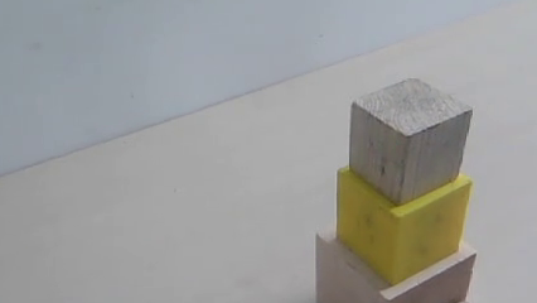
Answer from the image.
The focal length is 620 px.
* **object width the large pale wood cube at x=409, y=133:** 62 mm.
